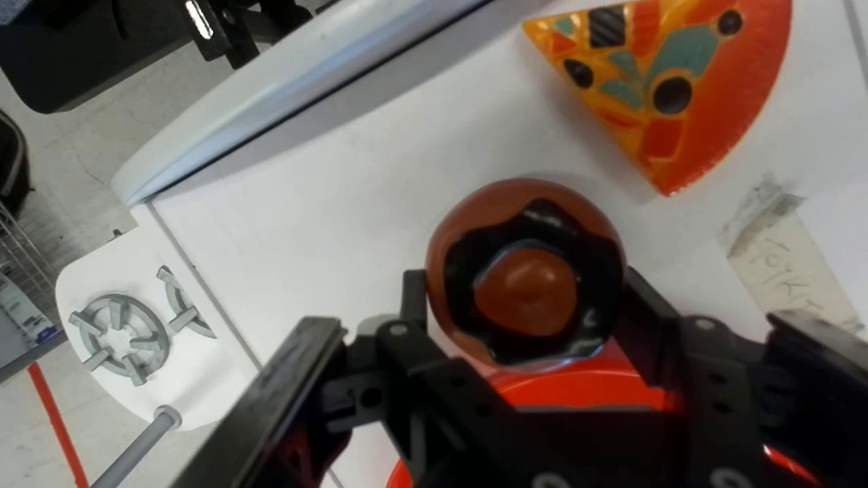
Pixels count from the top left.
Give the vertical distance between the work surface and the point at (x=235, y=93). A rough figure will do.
It's 5 cm up.
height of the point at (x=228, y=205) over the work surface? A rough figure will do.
It's 0 cm up.
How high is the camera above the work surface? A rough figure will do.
The camera is at 17 cm.
